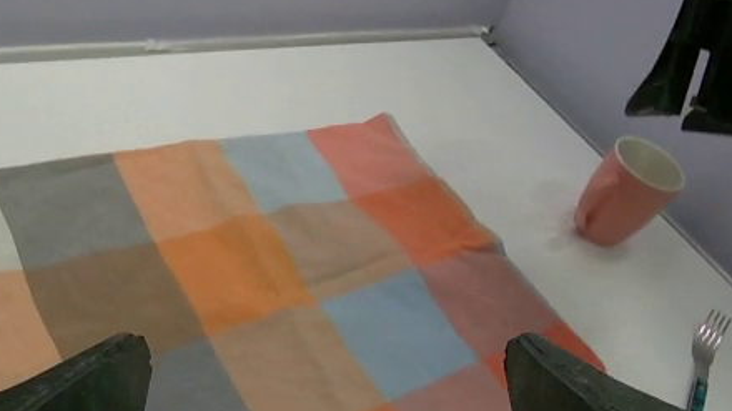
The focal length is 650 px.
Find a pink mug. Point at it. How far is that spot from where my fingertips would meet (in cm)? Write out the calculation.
Where the fingertips would meet: pixel (326, 336), depth: about 14.9 cm
Pink mug: pixel (638, 177), depth: about 64.4 cm
Ahead = object depth - fingertip depth = 64.4 - 14.9 = 49.5 cm
Right of the fingertips: about 29.0 cm
Down from the fingertips: about -10.4 cm
Straight-line distance = sqrt(ahead^2 + right^2 + down^2) = sqrt(49.5^2 + 29.0^2 + (-10.4)^2) = 58.3 cm
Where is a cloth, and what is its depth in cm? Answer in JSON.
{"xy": [326, 307], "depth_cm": 54.0}
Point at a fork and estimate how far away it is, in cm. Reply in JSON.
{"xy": [707, 338], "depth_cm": 66.3}
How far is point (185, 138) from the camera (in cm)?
62.5
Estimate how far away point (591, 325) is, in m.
0.632
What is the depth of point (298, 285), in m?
0.546
